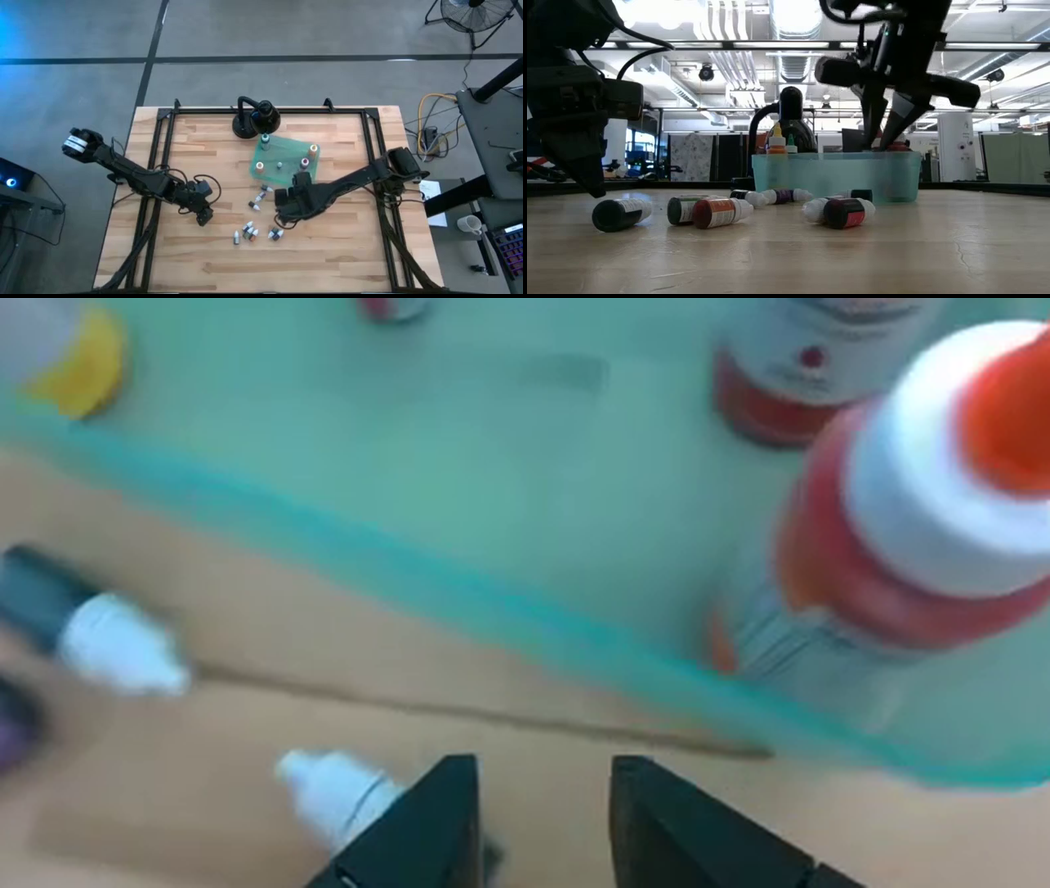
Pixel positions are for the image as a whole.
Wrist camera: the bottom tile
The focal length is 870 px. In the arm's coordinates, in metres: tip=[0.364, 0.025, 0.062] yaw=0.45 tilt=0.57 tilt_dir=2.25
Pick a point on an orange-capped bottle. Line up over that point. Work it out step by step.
Orange-capped bottle: pixel (966, 461)
Going straight down, the gripper lands at: (581, 813)
Gap right in the picture ≈ 0.045 m
Gap up in the picture ≈ 0.036 m
Picture right, in the arm's axes = (cos(yaw), sin(yaw)) = (cos(0.45), sin(0.45)) = (0.900, 0.435)
Picture up, in the arm's axes = (-sin(yaw), cos(yaw)) = (-0.435, 0.900)
Move = gap right · picture right + gap up · picture up = 0.045 · (0.900, 0.435) + 0.036 · (-0.435, 0.900) = (0.025, 0.052) m
New position = tip + move = (0.364, 0.025) + (0.025, 0.052) = (0.389, 0.077) m
Distance to move = √(0.025² + 0.052²) = 0.058 m
Lined up already (within 0.02 m)? 0.058 ≥ 0.02, so no
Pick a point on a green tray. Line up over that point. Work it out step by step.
Green tray: pixel (429, 554)
Going straight down, the gripper lands at: (581, 813)
Gap right in the picture ≈ -0.033 m
Gap up in the picture ≈ 0.057 m
Picture right, in the arm's axes = (cos(yaw), sin(yaw)) = (cos(0.45), sin(0.45)) = (0.900, 0.435)
Picture up, in the arm's axes = (-sin(yaw), cos(yaw)) = (-0.435, 0.900)
Move = gap right · picture right + gap up · picture up = -0.033 · (0.900, 0.435) + 0.057 · (-0.435, 0.900) = (-0.054, 0.037) m
New position = tip + move = (0.364, 0.025) + (-0.054, 0.037) = (0.310, 0.062) m
Distance to move = √((-0.054)² + 0.037²) = 0.065 m
Lined up already (within 0.02 m)? 0.065 ≥ 0.02, so no
